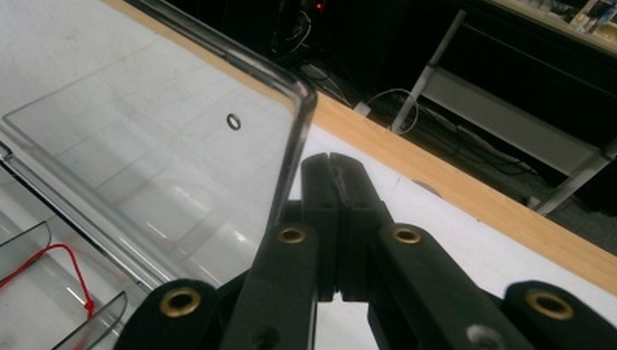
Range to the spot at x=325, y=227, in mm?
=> Estimated at 81mm.
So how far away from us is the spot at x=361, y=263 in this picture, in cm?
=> Maybe 8.1cm.
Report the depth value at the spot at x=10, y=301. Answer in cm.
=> Close to 16.1cm.
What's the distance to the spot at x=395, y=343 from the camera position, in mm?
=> The camera is 65mm from the spot at x=395, y=343.
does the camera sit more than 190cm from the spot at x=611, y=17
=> no
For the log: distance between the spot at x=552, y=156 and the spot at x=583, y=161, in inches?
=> 4.0in or so.
